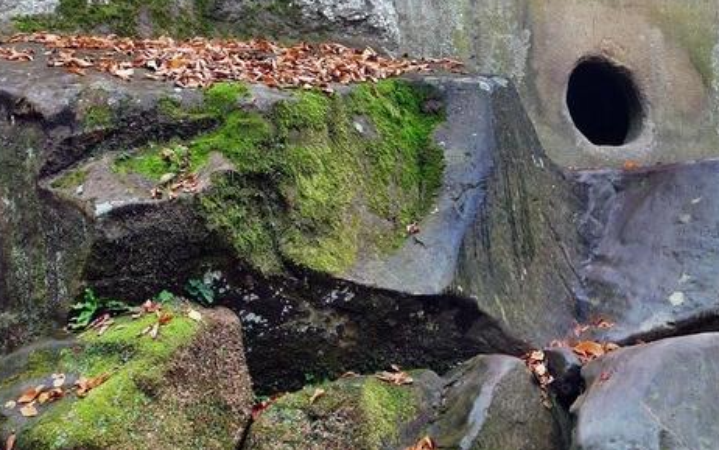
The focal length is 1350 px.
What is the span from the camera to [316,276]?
557cm

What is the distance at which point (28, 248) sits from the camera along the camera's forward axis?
5.50 metres

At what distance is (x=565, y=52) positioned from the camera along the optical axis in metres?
7.74

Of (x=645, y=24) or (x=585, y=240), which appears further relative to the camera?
(x=645, y=24)

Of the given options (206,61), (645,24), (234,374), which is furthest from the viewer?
(645,24)

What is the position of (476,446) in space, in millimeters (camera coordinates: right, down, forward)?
(447, 835, 5153)

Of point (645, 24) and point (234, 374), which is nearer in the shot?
point (234, 374)

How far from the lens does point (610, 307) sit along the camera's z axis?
6.31 metres

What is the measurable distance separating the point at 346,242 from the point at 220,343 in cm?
79

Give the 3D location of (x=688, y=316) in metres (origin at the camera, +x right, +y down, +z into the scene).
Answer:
(1.50, 0.42, 6.08)

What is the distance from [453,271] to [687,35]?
3.12 meters

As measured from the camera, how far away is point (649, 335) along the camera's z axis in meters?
6.07

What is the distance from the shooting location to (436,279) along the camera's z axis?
226 inches

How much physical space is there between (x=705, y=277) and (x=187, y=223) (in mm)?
2436

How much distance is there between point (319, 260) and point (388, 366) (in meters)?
0.54

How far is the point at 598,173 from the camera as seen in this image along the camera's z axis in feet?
22.7

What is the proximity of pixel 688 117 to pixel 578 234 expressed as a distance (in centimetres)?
172

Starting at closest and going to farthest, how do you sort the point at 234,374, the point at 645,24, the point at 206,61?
1. the point at 234,374
2. the point at 206,61
3. the point at 645,24

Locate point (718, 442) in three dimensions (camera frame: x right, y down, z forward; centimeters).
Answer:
(136, 83, 507)

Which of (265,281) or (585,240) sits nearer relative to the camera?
(265,281)

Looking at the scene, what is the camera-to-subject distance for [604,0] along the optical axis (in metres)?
7.93

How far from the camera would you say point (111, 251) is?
207 inches

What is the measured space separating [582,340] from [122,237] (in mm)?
2122
